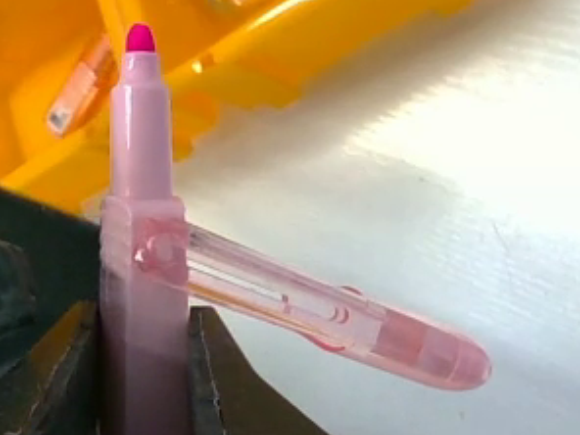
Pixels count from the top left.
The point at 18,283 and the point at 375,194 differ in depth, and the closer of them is the point at 18,283.
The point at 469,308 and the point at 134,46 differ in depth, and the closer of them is the point at 134,46.
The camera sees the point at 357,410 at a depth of 0.363 m.
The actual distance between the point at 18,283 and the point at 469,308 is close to 0.262 m.
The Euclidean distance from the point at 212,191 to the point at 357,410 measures 0.135 m.
